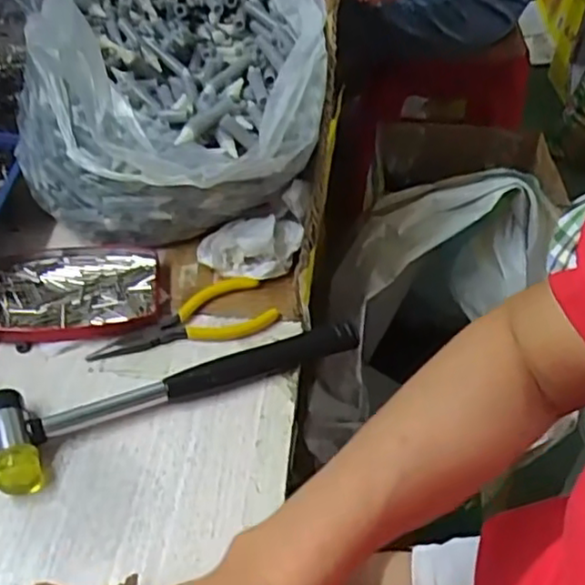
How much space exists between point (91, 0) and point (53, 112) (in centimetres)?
11.4

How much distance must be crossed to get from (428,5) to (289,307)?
3.081 ft

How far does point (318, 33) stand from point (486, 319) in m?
0.249

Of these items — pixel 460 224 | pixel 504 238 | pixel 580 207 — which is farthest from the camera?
pixel 504 238

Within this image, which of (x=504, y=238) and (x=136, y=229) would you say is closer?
(x=136, y=229)

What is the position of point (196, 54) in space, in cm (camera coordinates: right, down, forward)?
(-7.5, -18.5, 52.7)

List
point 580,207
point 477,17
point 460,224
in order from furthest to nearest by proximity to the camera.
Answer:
point 477,17
point 460,224
point 580,207

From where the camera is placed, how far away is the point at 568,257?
29.6 cm

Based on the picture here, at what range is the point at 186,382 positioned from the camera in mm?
414

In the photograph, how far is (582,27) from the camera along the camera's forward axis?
74.72 inches

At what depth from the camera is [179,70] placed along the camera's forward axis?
507mm

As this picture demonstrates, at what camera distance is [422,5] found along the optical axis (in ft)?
4.006

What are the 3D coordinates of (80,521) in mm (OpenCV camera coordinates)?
(-115, 124, 358)

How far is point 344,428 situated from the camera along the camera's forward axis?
0.711 meters

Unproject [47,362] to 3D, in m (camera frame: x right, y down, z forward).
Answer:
(-0.161, 0.046, 0.439)

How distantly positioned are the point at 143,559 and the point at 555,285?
0.247 meters

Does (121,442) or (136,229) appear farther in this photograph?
(136,229)

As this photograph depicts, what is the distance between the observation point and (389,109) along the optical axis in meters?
1.424

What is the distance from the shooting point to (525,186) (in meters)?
0.678

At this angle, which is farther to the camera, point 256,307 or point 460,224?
point 460,224

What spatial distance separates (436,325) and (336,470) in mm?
716

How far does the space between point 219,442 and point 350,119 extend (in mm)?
1113

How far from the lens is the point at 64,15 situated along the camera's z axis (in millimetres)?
479
